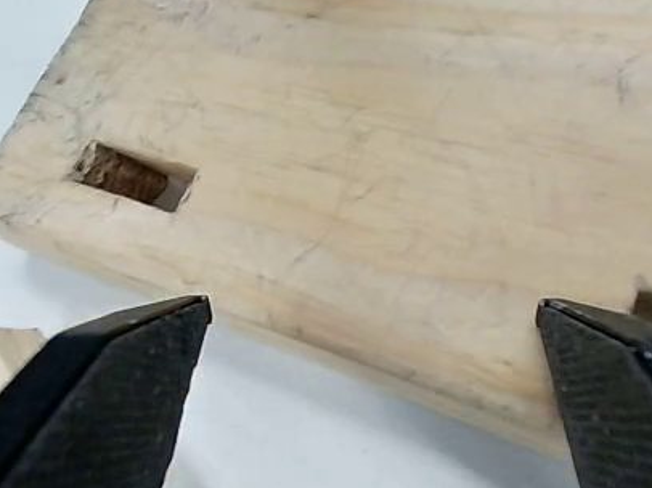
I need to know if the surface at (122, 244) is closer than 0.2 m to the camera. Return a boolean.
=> True
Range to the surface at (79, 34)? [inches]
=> About 6.6 in.
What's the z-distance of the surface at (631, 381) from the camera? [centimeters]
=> About 5.9 cm.
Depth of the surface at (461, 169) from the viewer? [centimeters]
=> About 11.1 cm.
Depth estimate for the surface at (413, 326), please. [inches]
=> About 3.9 in.
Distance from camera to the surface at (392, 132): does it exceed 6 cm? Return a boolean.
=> True
